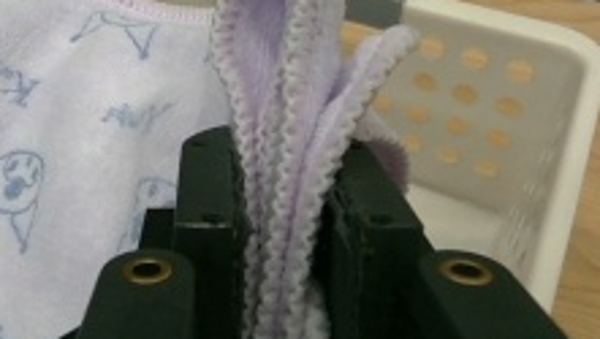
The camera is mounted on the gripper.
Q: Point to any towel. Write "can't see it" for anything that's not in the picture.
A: (x=297, y=88)
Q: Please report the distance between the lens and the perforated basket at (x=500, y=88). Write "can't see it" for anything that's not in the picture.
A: 21.2 centimeters
